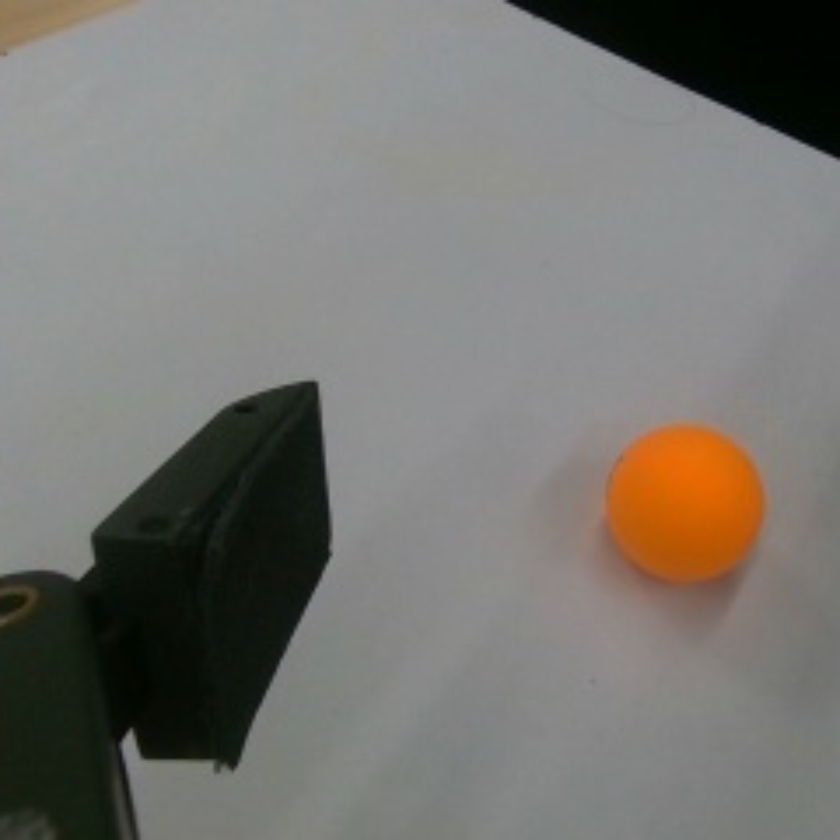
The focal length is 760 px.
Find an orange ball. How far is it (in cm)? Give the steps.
Pixel: (684, 505)
Edge pixels: (607, 504), (764, 504)
Span in the image = 764 - 607 = 157 px
Physical span ~ 3.9 cm
Depth = focal length * physical span / span in the image = 760 * 3.9 / 157 = 18.9 cm
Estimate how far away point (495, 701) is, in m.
0.179
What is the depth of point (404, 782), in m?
0.165
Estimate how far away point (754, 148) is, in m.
0.338
